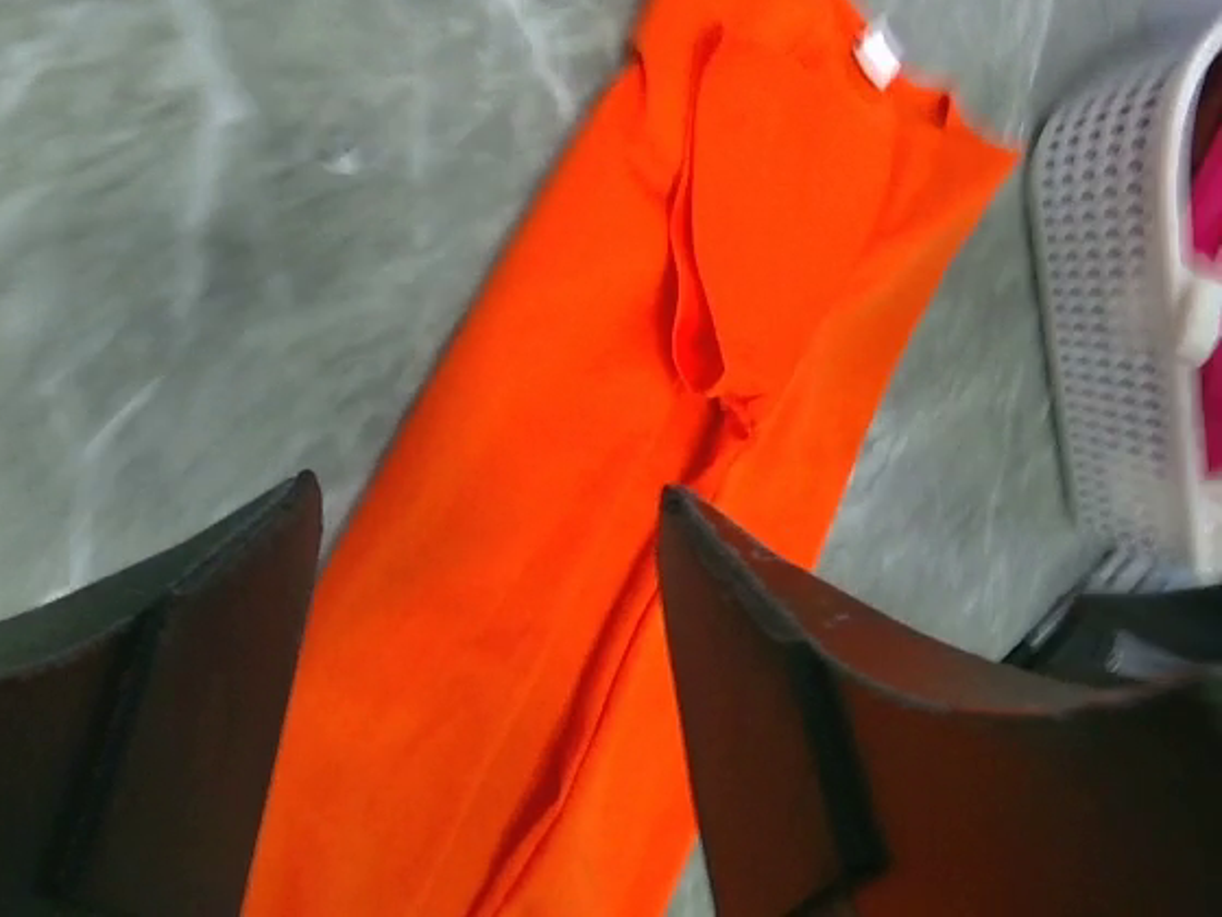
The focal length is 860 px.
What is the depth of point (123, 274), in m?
0.246
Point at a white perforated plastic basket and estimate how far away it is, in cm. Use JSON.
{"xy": [1131, 306], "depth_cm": 47.6}
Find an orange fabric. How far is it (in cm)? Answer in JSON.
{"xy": [695, 315], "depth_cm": 33.9}
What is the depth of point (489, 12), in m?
0.300
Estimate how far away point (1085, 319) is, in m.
0.506
